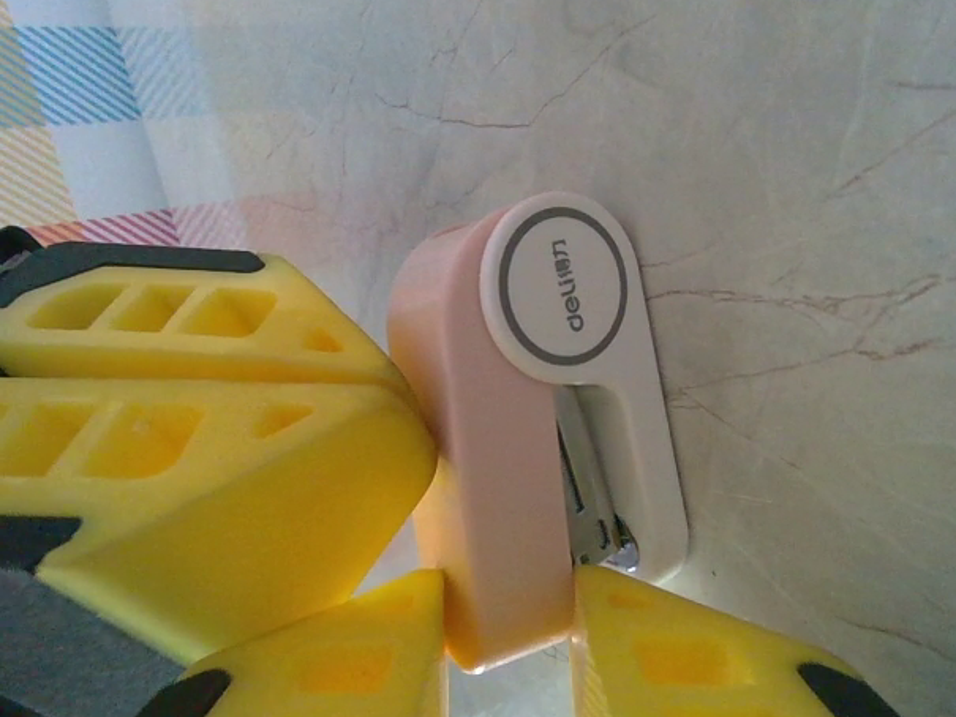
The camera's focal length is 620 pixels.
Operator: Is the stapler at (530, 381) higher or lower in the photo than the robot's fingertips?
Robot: higher
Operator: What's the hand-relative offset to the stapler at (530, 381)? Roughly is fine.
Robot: right: 0 cm, up: 3 cm, forward: 0 cm
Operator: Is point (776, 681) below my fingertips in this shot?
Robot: yes
